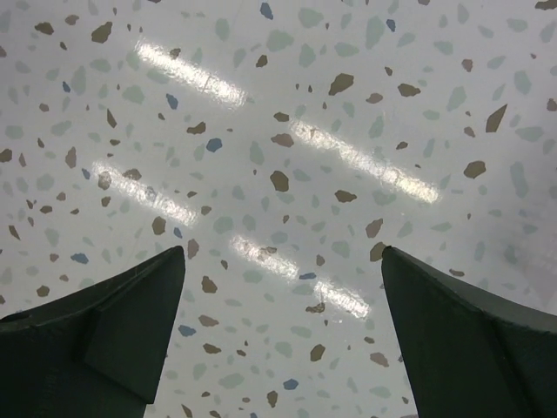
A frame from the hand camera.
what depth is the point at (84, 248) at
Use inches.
I'd estimate 14.0 inches.
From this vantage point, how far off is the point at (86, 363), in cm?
It's about 7.7 centimetres away.
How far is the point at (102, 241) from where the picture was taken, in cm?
35.1 centimetres or so.
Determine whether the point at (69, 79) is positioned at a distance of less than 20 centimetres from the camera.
No.
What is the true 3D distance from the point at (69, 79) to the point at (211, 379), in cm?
Just about 33.5 centimetres.
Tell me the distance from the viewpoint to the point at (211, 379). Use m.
It's 0.361 metres away.
